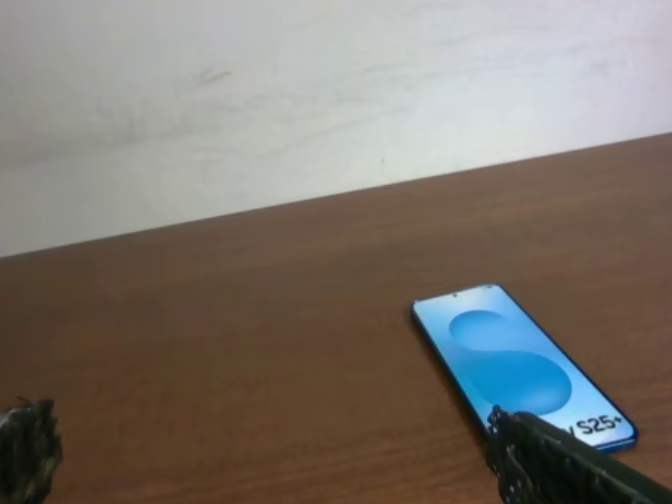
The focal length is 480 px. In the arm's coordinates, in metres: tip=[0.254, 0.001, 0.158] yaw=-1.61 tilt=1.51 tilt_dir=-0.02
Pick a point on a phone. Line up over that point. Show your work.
Phone: at (513, 373)
Going straight down, the gripper lands: below the picture
Gap right in the picture ≈ 0.118 m
Gap up in the picture ≈ 0.165 m
Picture right, in the arm's axes = (cos(yaw), sin(yaw)) = (cos(-1.61), sin(-1.61)) = (-0.039, -0.999)
Picture up, in the arm's axes = (-sin(yaw), cos(yaw)) = (0.999, -0.039)
Move = gap right · picture right + gap up · picture up = 0.118 · (-0.039, -0.999) + 0.165 · (0.999, -0.039) = (0.160, -0.124) m
Goal = tip + move = (0.254, 0.001) + (0.160, -0.124) = (0.414, -0.123) m
Distance to move = √(0.160² + (-0.124)²) = 0.202 m
Lined up before moving (within 0.02 m)? 0.202 ≥ 0.02, so no
